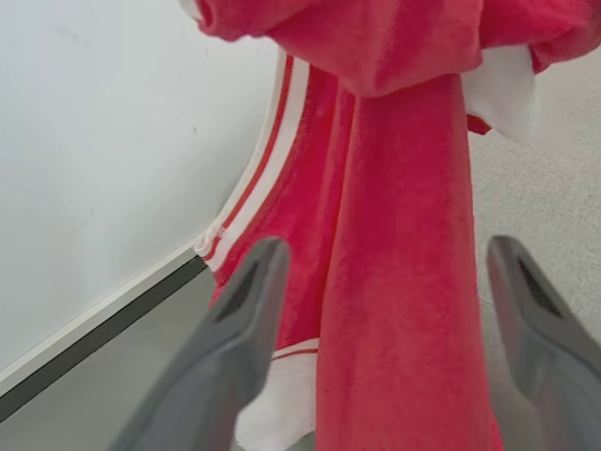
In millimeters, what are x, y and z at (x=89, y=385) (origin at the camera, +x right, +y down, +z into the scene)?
(-302, 232, 773)

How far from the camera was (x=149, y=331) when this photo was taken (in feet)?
2.679

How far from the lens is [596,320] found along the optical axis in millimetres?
337

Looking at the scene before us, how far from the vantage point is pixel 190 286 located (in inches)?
34.43

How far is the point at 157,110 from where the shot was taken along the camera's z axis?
0.703 m

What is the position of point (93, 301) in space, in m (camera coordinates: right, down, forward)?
(-0.286, 0.106, 0.747)

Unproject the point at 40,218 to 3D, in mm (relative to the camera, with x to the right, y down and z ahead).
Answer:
(-308, -9, 641)

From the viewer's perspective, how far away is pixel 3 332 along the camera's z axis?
66.2 cm

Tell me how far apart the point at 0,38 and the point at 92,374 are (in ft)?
1.563

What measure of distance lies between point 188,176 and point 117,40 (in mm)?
228

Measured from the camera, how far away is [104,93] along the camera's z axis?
25.14 inches

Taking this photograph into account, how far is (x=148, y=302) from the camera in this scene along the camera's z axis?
32.64 inches

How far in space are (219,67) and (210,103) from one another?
54 mm

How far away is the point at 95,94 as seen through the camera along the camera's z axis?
63.2 cm

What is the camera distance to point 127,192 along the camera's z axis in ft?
2.361

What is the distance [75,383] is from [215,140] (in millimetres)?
413

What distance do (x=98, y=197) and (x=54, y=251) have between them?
0.085 metres
